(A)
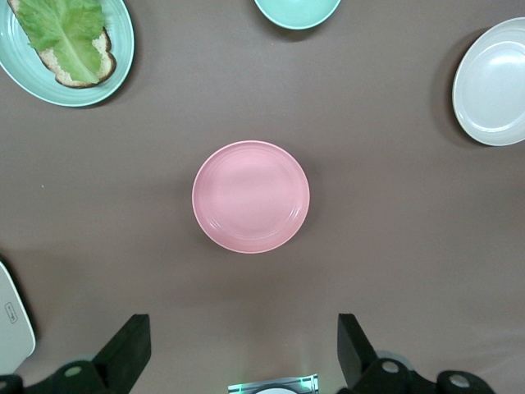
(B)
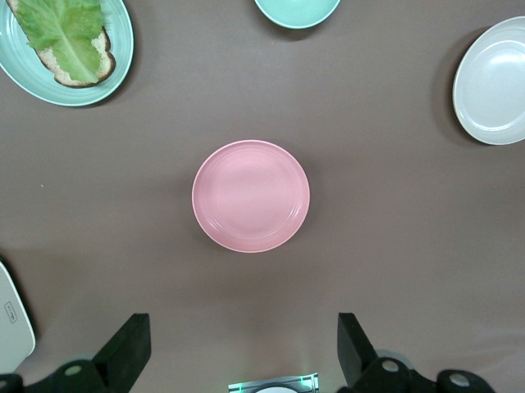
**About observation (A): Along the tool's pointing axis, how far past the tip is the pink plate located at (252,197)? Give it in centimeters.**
39.8 centimeters

